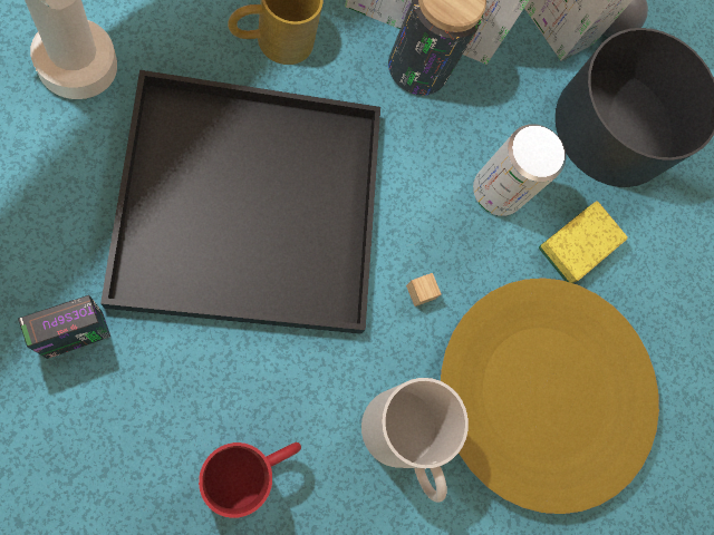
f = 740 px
the sponge at 582,243 observed depth - 0.87m
shallower of the pot at 654,110 and the box at 64,327 - the box
the spot at 314,155 depth from viewpoint - 0.86m
camera-to-mug at 279,32 distance - 0.82m
measured depth of the spot at 501,2 - 0.82m
range the spot at 501,2 to the box at 64,327 - 0.57m
